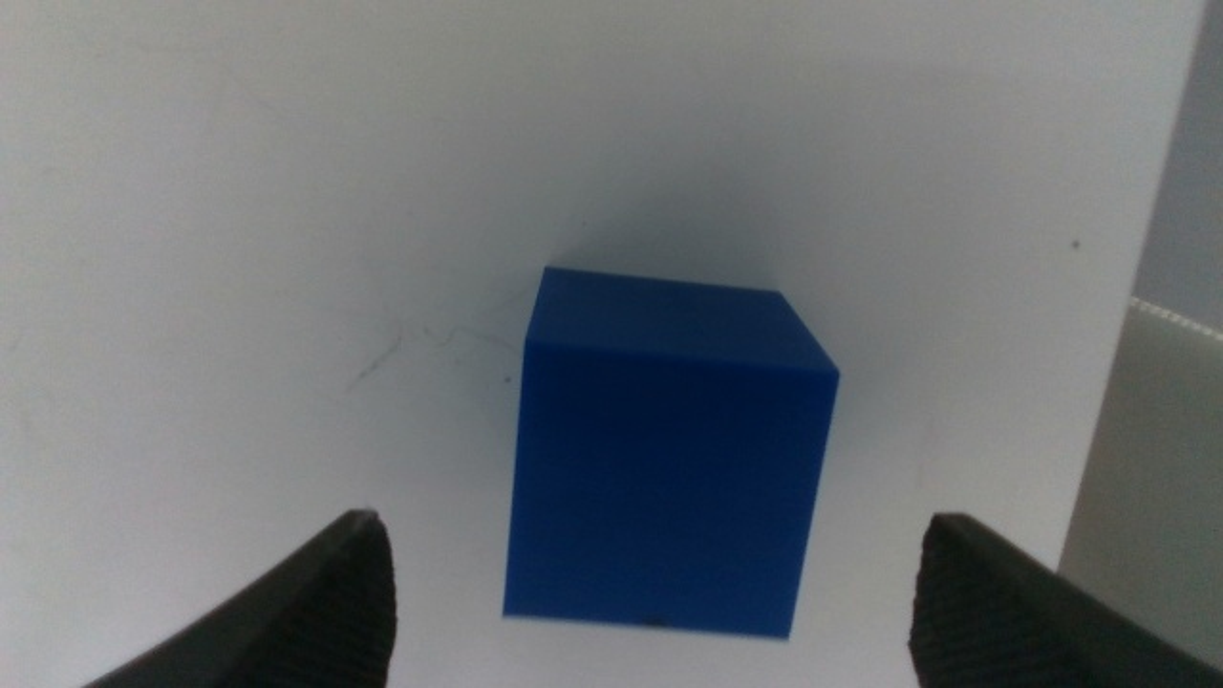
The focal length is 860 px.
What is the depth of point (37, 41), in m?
0.167
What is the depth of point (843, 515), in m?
0.198
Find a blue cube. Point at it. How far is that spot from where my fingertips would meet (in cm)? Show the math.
Where the fingertips would meet: pixel (660, 572), depth ≈ 11.9 cm
Blue cube: pixel (667, 450), depth ≈ 13.8 cm
Ahead = object depth − fingertip depth = 13.8 − 11.9 = 1.9 cm
Right of the fingertips ≈ 0.2 cm
Down from the fingertips ≈ -1.4 cm
Total distance = √(ahead² + right² + down²) = √(1.9² + 0.2² + (-1.4)²) = 2.4 cm
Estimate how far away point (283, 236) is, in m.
0.178
